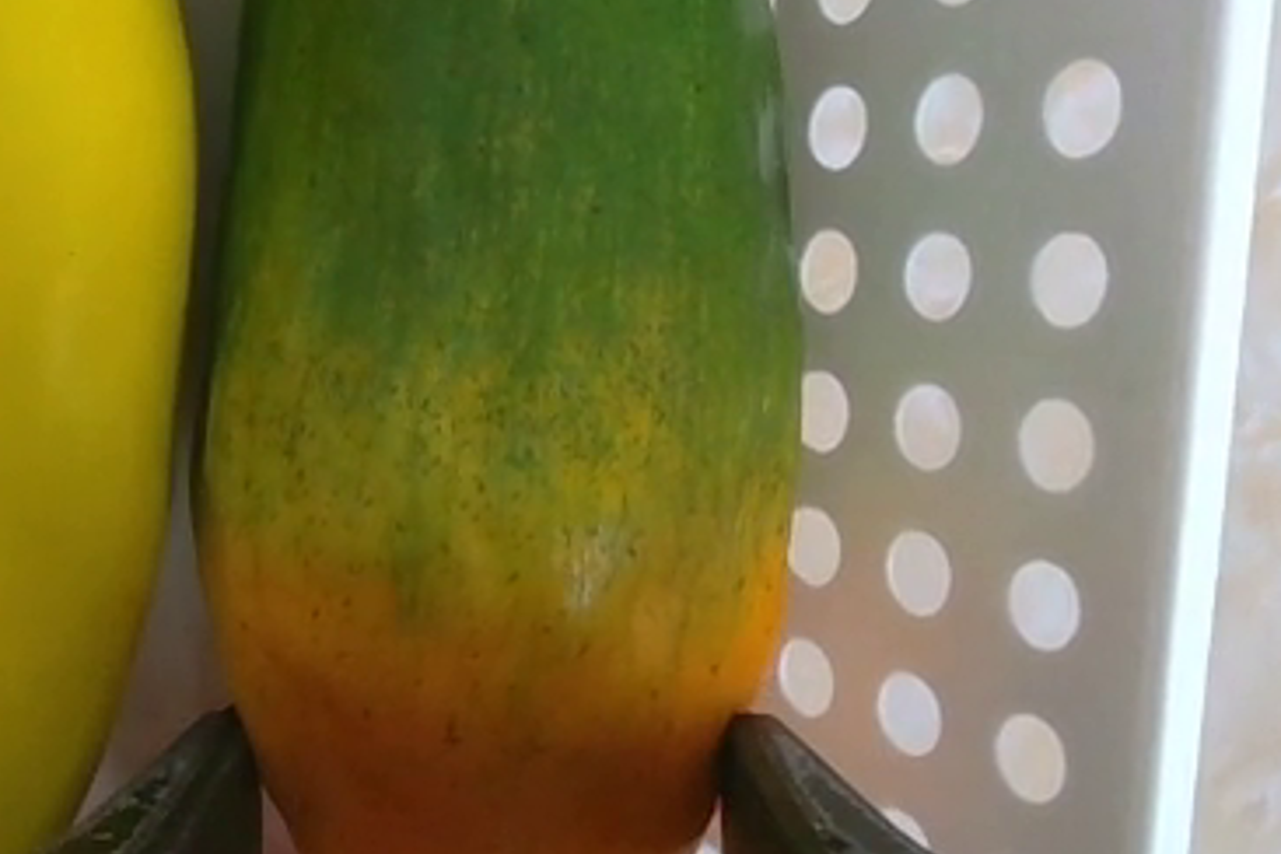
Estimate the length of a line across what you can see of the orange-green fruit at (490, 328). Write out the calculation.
Physical size ≈ 5.3 cm
Endpoints: (215, 303), (804, 357)
Size in pixels = sqrt((804 - 215)^2 + (357 - 303)^2) = 591 px
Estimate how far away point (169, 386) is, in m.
0.135
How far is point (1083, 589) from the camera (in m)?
0.137
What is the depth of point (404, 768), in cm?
12.8
